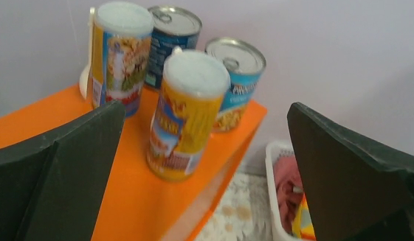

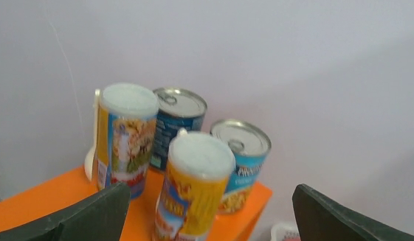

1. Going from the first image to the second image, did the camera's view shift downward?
no
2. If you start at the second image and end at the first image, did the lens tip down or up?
down
